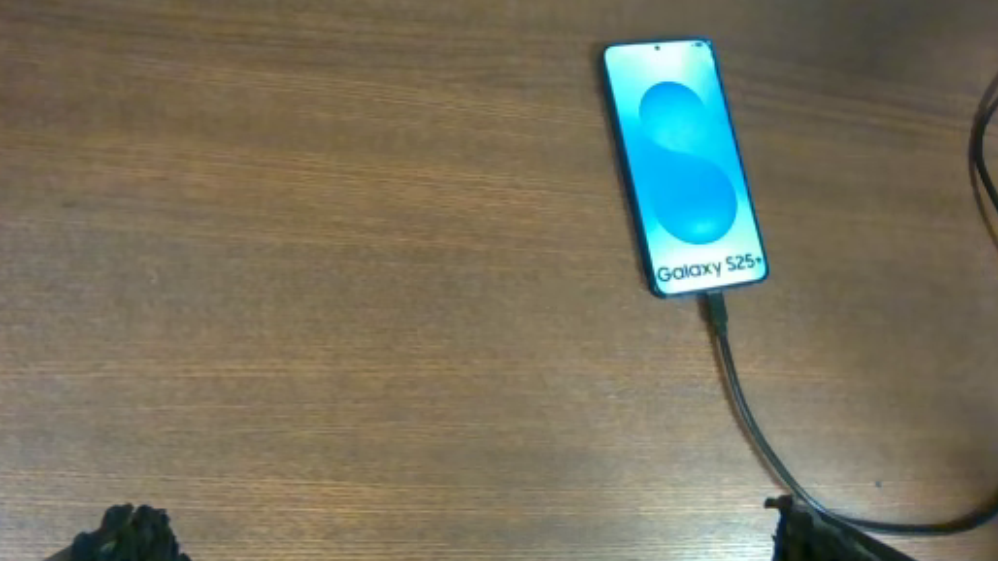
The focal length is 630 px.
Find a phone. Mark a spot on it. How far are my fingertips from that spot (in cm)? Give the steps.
Where the fingertips would meet: at (474, 543), depth: about 9.5 cm
Phone: at (688, 191), depth: about 37.3 cm
Ahead = object depth - fingertip depth = 37.3 - 9.5 = 27.8 cm
Right of the fingertips: about 12.4 cm
Down from the fingertips: about -11.0 cm
Total distance = sqrt(ahead^2 + right^2 + down^2) = sqrt(27.8^2 + 12.4^2 + (-11.0)^2) = 32.4 cm
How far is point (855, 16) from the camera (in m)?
0.43
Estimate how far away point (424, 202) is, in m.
0.35
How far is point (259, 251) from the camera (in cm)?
32.5
